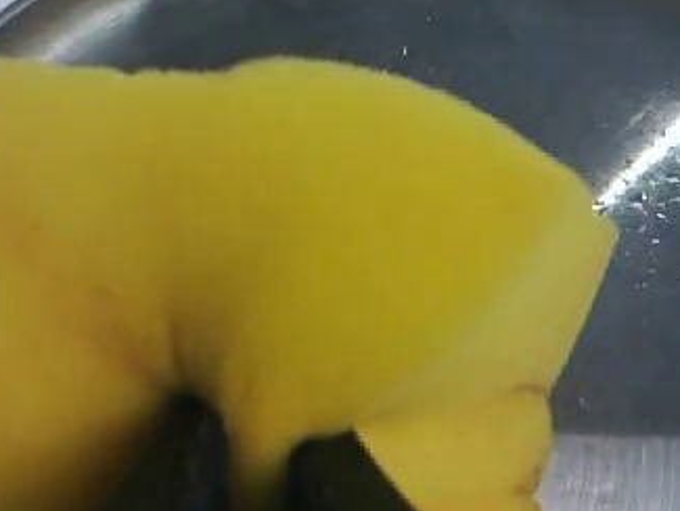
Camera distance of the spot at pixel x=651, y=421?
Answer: 8.3 in
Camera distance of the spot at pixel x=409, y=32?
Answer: 9.8 in
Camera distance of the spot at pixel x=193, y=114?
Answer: 4.4 in
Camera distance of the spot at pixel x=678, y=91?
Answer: 9.2 in
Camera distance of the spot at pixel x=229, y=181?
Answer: 4.3 in
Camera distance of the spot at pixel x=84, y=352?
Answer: 4.3 in
